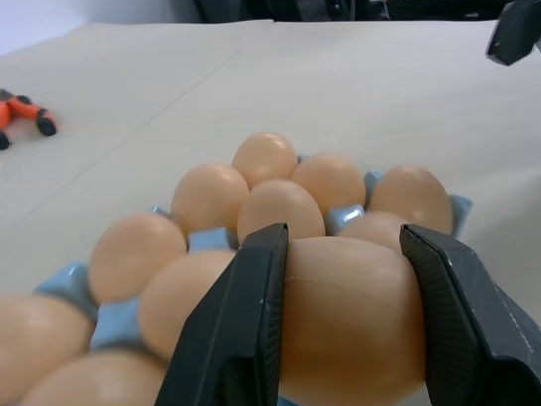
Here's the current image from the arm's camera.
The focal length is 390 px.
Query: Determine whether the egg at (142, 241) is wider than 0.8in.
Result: yes
